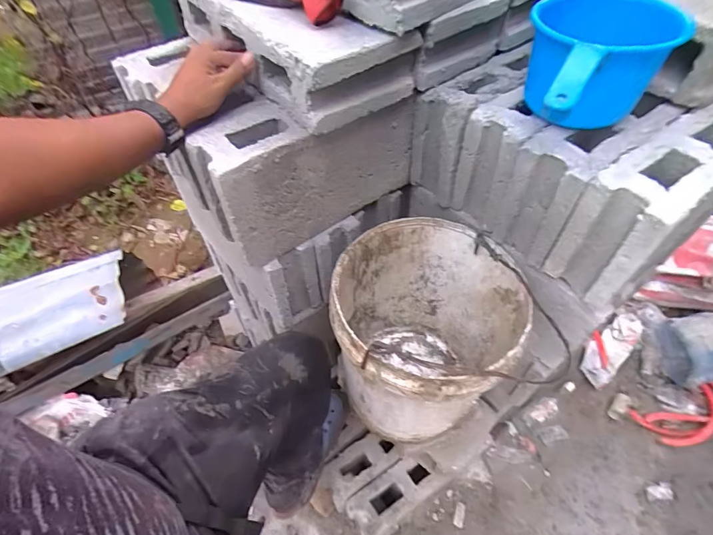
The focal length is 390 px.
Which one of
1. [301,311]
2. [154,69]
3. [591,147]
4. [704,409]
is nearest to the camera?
[591,147]

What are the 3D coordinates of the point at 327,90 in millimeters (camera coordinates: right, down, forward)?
(-36, -217, 474)

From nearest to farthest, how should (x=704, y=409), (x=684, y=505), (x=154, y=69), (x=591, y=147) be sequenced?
(x=591, y=147)
(x=154, y=69)
(x=684, y=505)
(x=704, y=409)

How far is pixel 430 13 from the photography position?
479 mm

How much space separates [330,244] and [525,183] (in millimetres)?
332

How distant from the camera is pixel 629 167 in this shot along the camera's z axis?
0.46 meters

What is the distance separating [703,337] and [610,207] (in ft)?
3.92

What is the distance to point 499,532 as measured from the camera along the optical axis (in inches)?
46.75

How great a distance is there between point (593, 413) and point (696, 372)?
34.6 cm

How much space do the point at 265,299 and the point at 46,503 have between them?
0.50 m

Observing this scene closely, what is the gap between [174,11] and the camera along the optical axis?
4.353 feet

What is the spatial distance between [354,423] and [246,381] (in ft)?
1.69

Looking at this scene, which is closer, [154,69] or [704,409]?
[154,69]

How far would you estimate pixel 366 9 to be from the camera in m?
0.47

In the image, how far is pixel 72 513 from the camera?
0.26m

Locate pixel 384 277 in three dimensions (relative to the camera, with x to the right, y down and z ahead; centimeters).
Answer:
(5.7, 2.0, 78.1)

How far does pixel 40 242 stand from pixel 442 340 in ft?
4.73

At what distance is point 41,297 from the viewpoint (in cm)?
97.1

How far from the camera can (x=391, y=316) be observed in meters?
0.90

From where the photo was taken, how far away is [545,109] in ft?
1.17

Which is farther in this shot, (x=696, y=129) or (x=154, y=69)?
(x=154, y=69)

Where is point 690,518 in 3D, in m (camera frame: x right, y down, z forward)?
(1.015, 0.763, 1.175)
